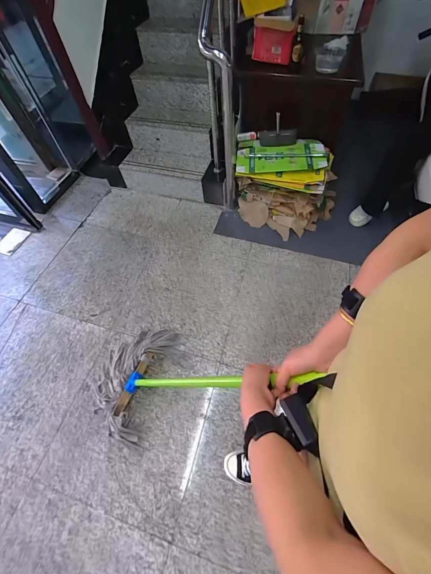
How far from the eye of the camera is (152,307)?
62.59 inches

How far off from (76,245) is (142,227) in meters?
0.427

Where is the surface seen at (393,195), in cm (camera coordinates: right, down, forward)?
(112.7, -60.0, 165.1)

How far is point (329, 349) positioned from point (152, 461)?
1.090m

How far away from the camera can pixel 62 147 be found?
2033 mm

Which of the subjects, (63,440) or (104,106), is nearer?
(63,440)

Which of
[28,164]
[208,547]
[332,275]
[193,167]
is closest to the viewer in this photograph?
[208,547]

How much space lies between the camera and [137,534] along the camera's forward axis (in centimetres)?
121.2

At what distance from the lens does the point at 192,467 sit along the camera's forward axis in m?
1.284

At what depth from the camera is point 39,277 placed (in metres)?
1.731

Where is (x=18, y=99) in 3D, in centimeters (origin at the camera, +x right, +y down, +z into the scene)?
(-141.7, -136.4, 179.5)

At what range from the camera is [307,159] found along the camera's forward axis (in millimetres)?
1479

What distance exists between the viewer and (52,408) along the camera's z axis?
140.9 cm

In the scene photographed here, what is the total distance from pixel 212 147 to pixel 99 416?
1595 millimetres

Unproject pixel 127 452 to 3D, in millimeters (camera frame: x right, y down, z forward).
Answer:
(-349, 621, 1317)

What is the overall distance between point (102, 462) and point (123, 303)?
0.679 m

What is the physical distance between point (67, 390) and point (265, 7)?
2.167 m

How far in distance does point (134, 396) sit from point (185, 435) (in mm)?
270

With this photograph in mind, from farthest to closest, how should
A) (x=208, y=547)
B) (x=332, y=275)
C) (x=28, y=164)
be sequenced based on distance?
(x=28, y=164), (x=332, y=275), (x=208, y=547)

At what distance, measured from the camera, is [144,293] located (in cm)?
163.4

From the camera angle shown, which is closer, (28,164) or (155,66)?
(155,66)

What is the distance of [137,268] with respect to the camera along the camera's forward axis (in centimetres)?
171.4

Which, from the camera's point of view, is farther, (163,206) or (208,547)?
(163,206)
